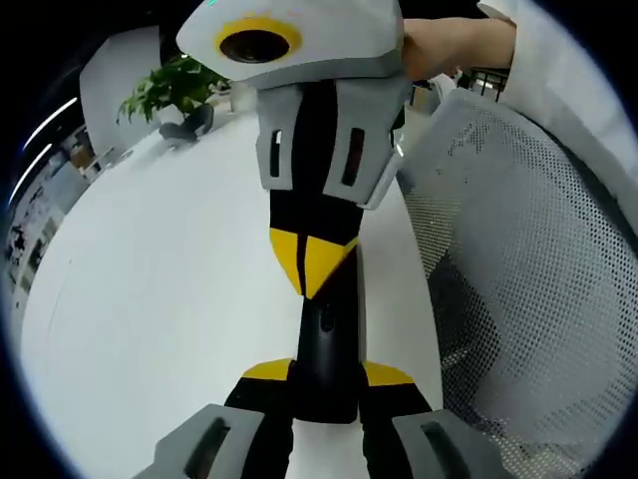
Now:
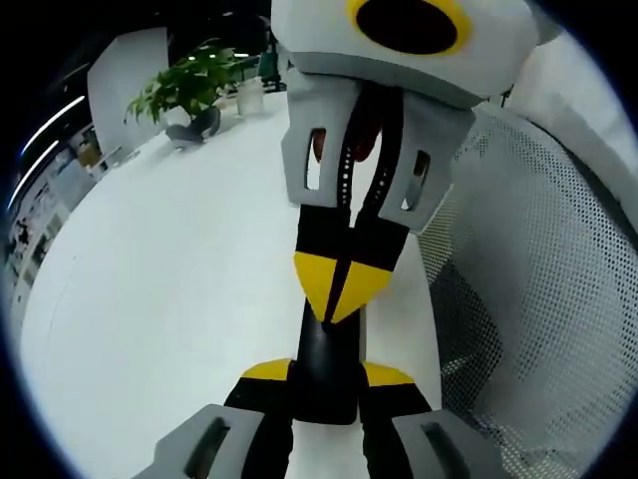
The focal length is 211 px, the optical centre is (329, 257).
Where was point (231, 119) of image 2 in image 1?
[224, 116]
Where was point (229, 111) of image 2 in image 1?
[222, 108]
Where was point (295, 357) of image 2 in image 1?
[295, 357]
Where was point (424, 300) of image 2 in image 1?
[421, 298]
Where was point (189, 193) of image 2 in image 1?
[184, 192]
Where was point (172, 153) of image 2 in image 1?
[166, 151]
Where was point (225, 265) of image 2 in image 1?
[222, 266]
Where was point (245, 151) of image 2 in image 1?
[239, 148]
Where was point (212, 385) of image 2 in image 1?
[213, 386]
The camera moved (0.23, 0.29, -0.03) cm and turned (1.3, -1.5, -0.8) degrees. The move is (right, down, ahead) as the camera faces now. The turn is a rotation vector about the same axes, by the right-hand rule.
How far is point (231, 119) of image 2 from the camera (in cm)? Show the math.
Same point in image 1: (224, 116)
Lens distortion: too large to triangulate
Estimated depth ≈ 55.7 cm
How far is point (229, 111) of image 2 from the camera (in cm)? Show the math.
Same point in image 1: (222, 108)
Lens distortion: too large to triangulate
Estimated depth ≈ 65.2 cm
